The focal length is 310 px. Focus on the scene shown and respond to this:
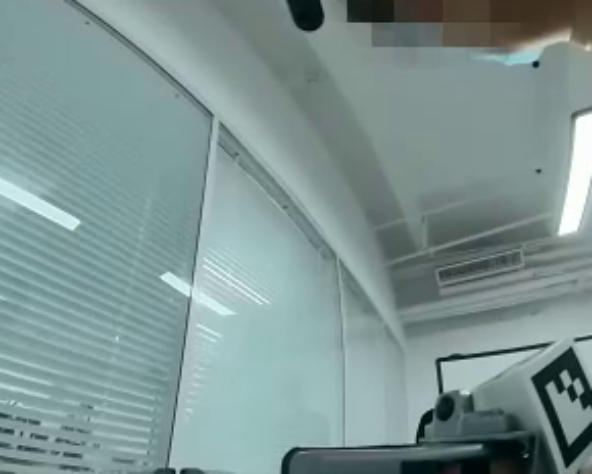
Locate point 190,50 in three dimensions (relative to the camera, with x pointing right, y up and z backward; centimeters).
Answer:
(-38.8, 83.1, -126.6)

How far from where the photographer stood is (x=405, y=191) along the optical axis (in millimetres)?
3268

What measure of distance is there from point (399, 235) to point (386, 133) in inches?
53.12

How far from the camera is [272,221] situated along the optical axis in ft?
4.091

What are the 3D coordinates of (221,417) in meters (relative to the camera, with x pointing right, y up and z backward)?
(-0.149, -0.407, -0.608)

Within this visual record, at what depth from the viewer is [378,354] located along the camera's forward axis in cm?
218.1

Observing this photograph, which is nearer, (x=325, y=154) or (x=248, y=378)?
(x=248, y=378)

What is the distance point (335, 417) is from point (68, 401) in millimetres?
1145

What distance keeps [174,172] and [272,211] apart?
0.543m

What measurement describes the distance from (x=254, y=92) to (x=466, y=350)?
365.7 centimetres

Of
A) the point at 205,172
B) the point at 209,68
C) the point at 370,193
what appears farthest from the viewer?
the point at 370,193

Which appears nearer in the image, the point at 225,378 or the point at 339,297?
the point at 225,378

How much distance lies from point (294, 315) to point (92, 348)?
813mm

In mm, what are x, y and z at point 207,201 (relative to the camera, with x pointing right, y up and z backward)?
(-245, 109, -878)

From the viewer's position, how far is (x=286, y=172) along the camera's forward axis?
5.418 ft

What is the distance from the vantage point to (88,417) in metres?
0.342

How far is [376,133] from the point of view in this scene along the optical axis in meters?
2.777

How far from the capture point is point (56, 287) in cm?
38.6

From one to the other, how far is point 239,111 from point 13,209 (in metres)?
1.171

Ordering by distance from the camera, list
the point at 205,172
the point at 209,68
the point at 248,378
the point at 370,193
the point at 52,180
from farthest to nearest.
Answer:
the point at 370,193 → the point at 209,68 → the point at 205,172 → the point at 248,378 → the point at 52,180

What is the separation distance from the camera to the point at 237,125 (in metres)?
1.311

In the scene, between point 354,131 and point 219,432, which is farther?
point 354,131

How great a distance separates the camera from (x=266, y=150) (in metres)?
1.483
